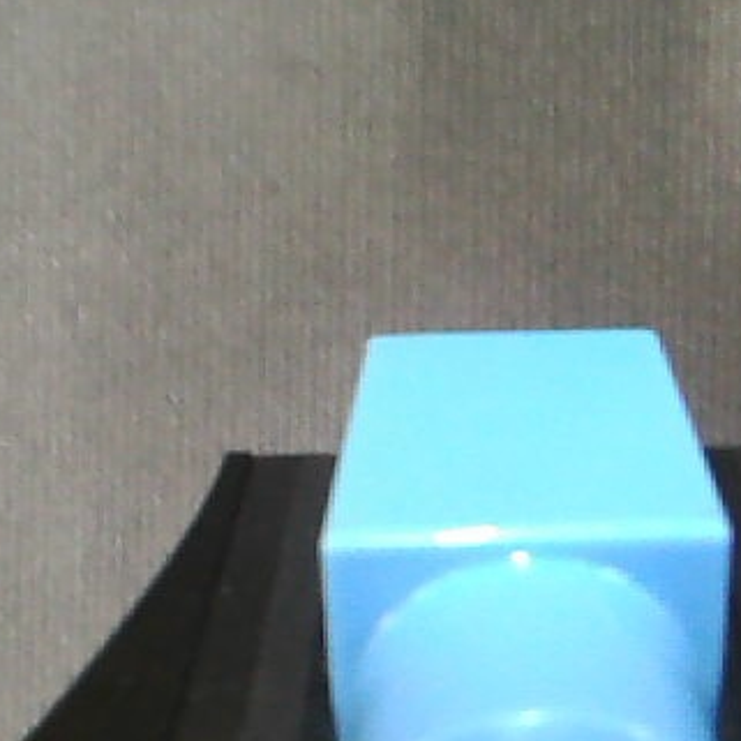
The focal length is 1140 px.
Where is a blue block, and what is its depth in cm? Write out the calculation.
Pixel: (529, 536)
Opposite edges: (324, 577), (728, 574)
Size in pixels = √((728 - 324)² + (577 - 574)²) = 404 px
True size ≈ 2.8 cm
Depth = focal length × true size / size in pixels = 1140 × 2.8 / 404 = 7.9 cm
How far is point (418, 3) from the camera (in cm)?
20.2
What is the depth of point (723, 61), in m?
0.201
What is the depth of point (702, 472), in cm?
8.8
